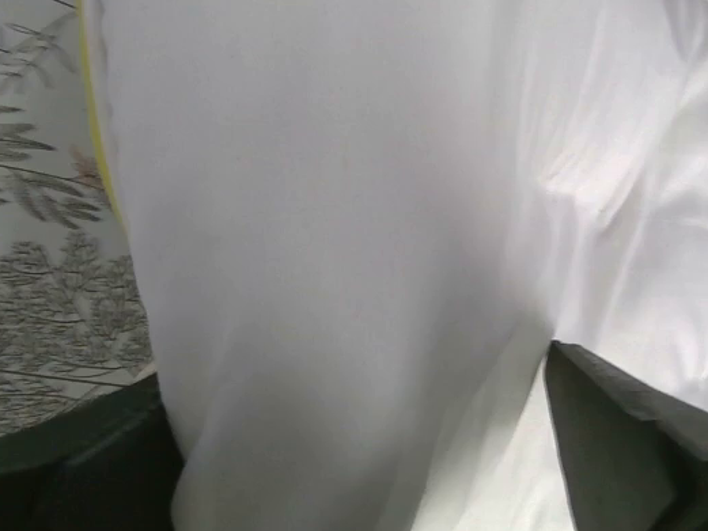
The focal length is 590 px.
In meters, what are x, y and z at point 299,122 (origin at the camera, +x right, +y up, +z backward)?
(-0.010, 0.027, -0.112)

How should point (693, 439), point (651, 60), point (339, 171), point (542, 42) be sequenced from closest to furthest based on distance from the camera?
point (693, 439)
point (339, 171)
point (542, 42)
point (651, 60)

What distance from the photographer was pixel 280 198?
0.363 ft

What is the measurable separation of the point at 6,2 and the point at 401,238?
0.145 meters

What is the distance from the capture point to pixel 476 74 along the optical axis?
0.421 ft

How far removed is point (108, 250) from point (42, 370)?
4.7cm

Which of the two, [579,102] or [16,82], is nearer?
[579,102]

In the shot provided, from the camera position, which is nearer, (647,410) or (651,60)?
(647,410)

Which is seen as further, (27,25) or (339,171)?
(27,25)

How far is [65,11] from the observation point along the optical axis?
187 millimetres

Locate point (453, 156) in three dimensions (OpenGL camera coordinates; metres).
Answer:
(0.022, 0.023, -0.125)

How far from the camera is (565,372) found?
132mm

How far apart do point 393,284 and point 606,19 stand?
0.337 feet

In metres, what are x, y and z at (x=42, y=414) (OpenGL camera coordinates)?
(-0.109, -0.053, -0.213)

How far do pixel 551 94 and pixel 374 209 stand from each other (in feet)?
0.212

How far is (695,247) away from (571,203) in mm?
62

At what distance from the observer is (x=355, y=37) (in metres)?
0.117

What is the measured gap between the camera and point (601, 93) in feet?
0.525

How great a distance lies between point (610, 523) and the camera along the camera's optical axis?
10.3 cm

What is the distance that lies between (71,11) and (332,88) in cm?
11.8

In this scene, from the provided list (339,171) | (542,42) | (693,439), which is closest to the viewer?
(693,439)

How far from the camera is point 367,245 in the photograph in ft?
0.379

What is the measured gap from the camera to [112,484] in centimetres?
8.6
